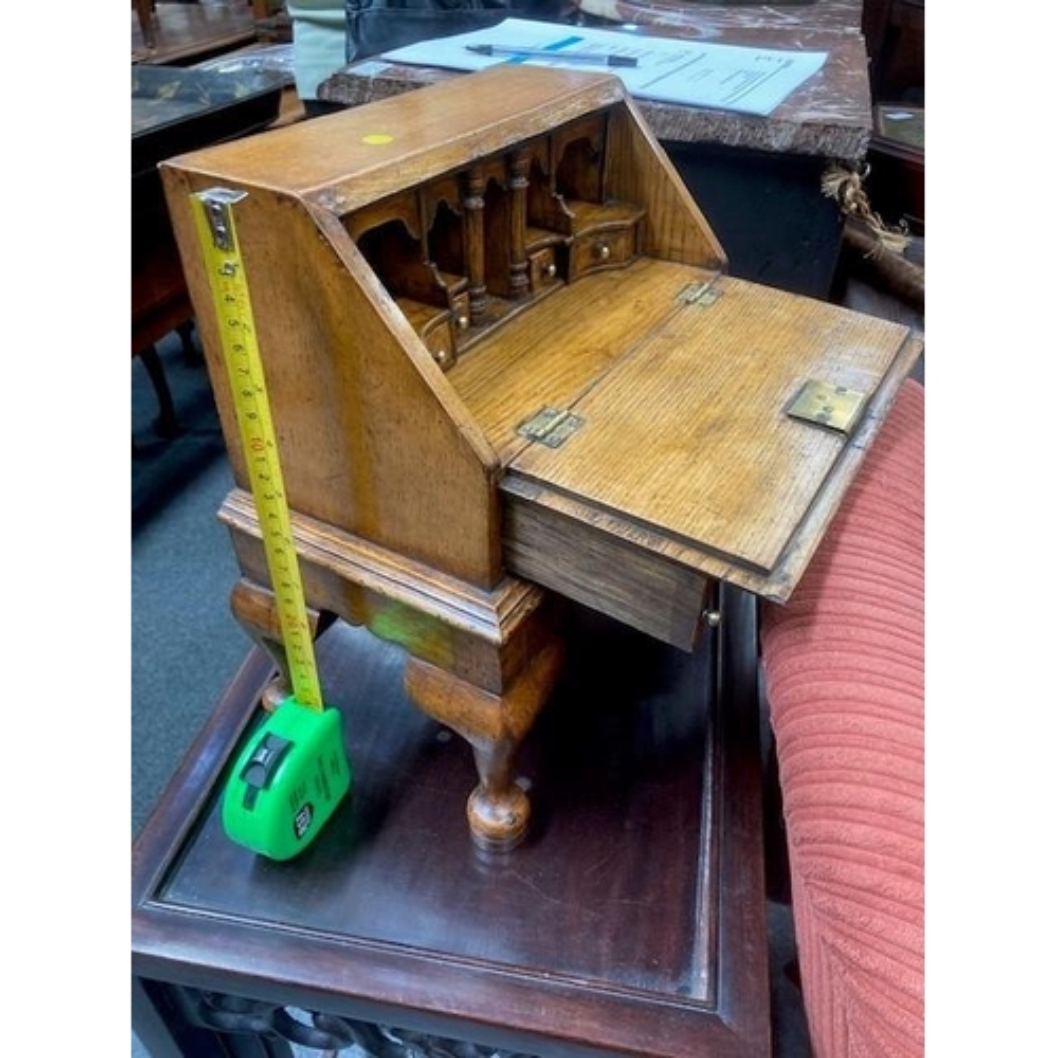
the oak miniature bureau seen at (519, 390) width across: 27.6 cm.
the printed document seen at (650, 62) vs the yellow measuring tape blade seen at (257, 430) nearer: The yellow measuring tape blade.
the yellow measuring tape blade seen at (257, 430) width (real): 1.4 cm.
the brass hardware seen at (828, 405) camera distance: 58.5 cm.
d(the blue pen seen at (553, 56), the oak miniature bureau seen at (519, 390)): 45.1 cm.
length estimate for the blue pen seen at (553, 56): 12.9 cm.
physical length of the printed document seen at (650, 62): 31.4 cm.
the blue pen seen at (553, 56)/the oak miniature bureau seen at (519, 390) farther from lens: The blue pen.
